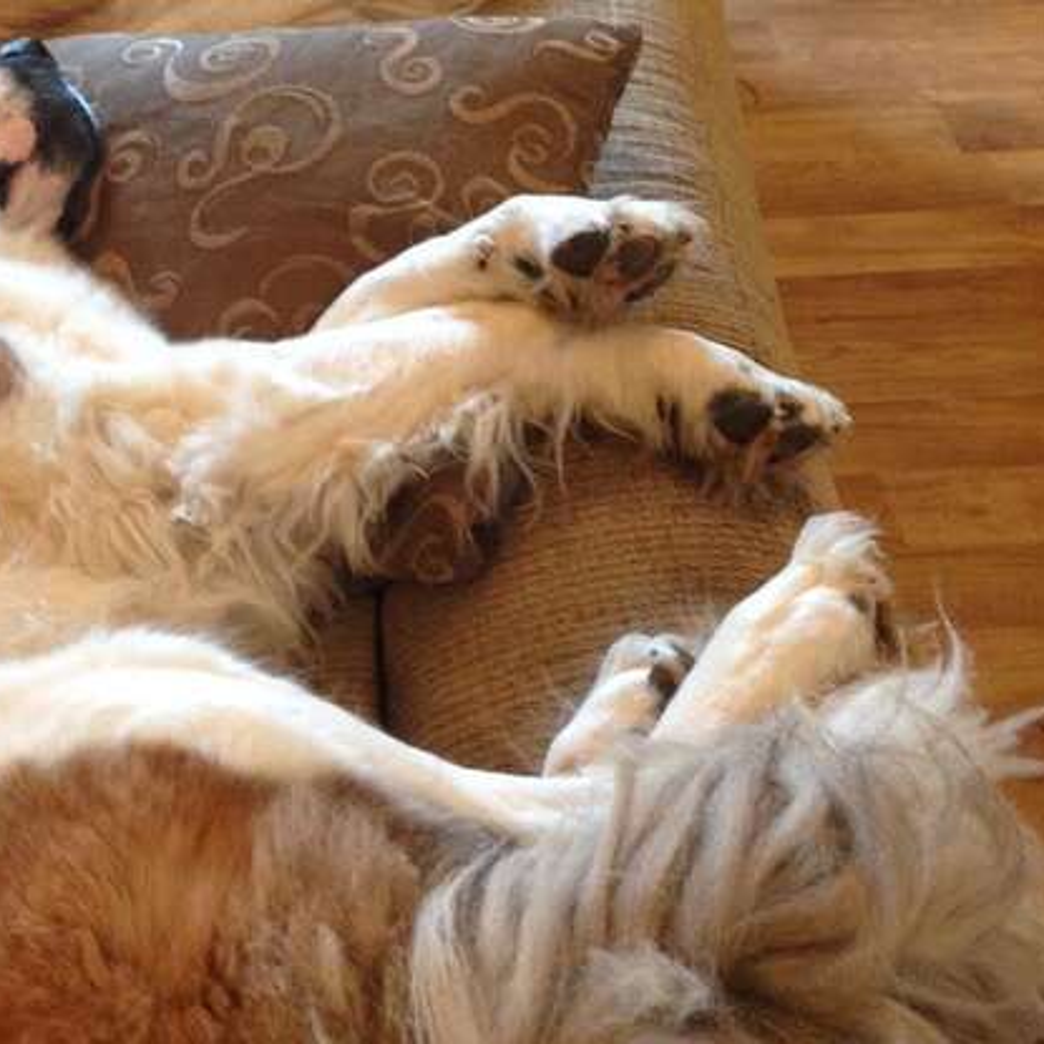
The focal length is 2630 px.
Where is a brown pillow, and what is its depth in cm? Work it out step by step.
Location: (328, 149)
Edges: (91, 215), (630, 69)
Apparent span = √((630 − 91)² + (215 − 69)²) = 558 px
Real span ≈ 32.0 cm
Depth = focal length × real span ÷ apparent span = 2630 × 32.0 ÷ 558 = 150.8 cm
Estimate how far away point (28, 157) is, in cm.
154.6
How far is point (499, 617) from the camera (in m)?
1.365
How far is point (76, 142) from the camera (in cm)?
155.0
